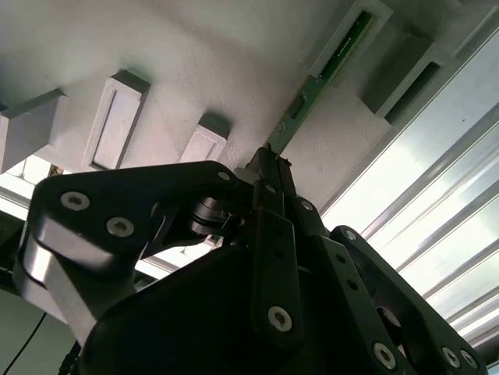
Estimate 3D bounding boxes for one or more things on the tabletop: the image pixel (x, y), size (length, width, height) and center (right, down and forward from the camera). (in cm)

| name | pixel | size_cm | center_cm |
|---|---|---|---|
| gray rectangular slotted block | [419, 62] | [3.5, 1.3, 2.4] | [7.0, -4.9, 14.1] |

